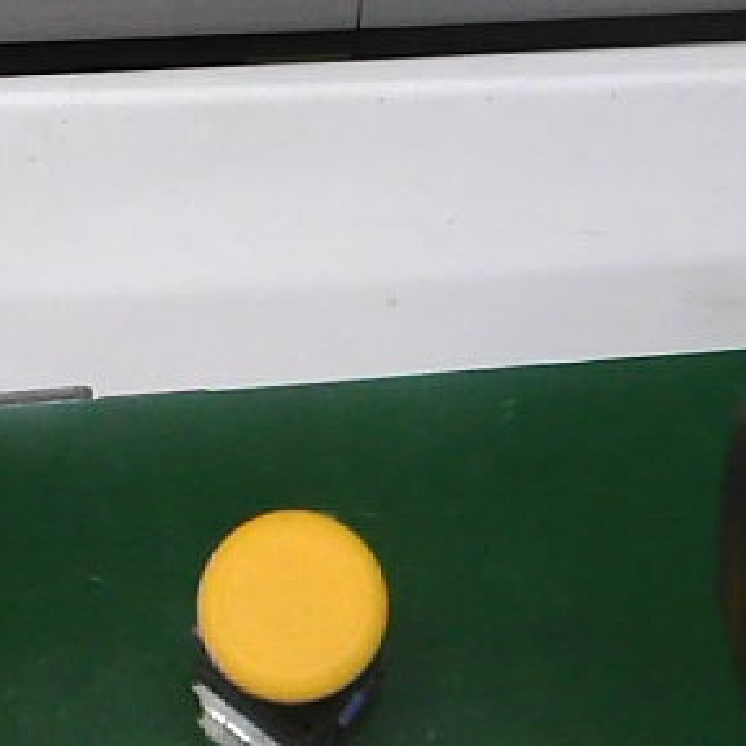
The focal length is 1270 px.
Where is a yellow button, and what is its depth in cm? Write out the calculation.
Pixel: (291, 599)
Endpoints: (198, 607), (387, 607)
Apparent size = 387 - 198 = 189 px
Physical size ≈ 3.8 cm
Distance from the camera = focal length * physical size / apparent size = 1270 * 3.8 / 189 = 25.5 cm
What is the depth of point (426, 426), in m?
0.357
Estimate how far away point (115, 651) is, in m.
0.320
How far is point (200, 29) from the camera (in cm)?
52.0
